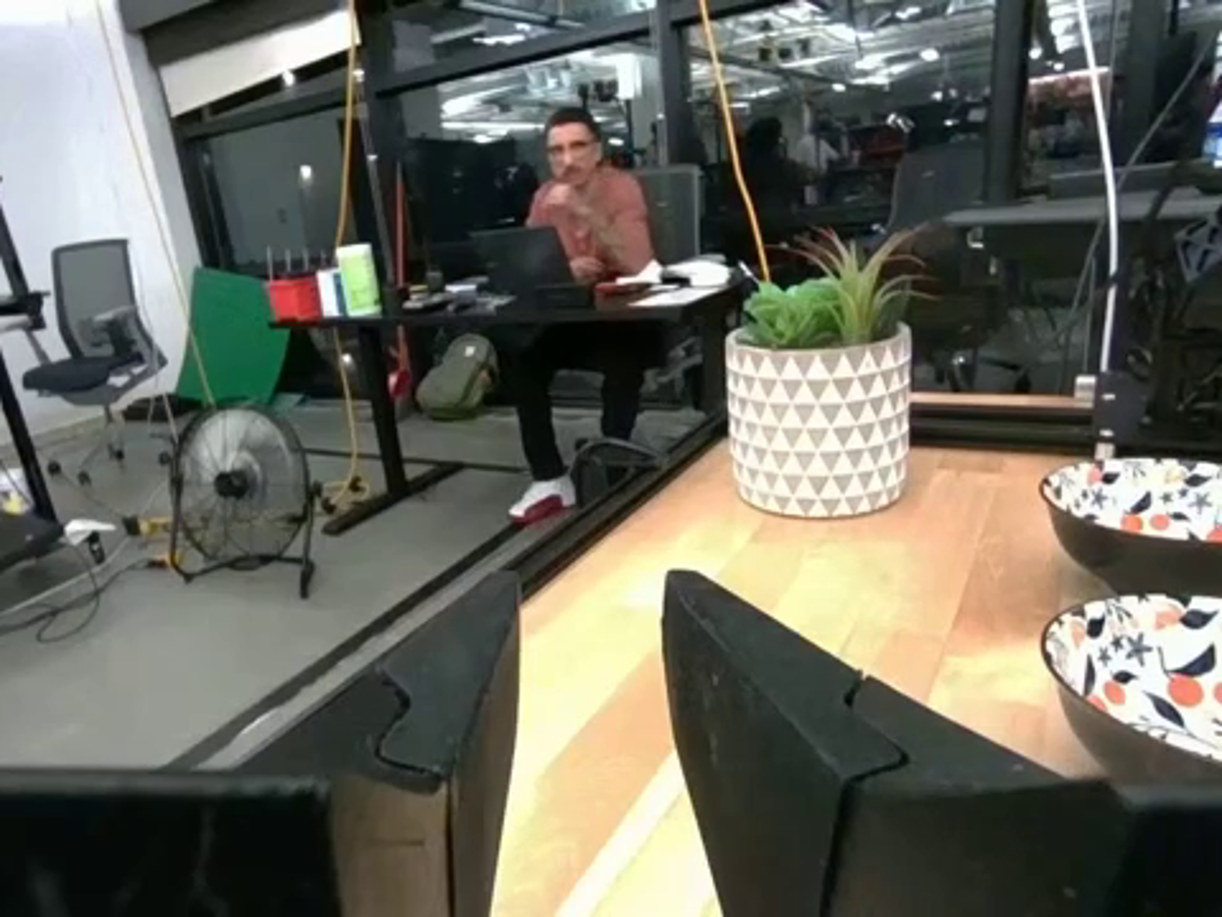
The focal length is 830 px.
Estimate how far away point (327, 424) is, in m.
3.758
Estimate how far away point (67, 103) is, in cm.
395.7
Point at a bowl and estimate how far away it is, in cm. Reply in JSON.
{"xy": [1167, 508], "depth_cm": 47.7}
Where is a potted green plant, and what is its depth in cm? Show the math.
Location: (815, 352)
Opposite edges: (726, 374), (910, 374)
Size in the image = 910 - 726 = 184 px
Actual size ≈ 12.7 cm
Depth = focal length * actual size / size in the image = 830 * 12.7 / 184 = 57.3 cm
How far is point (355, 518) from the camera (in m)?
3.018
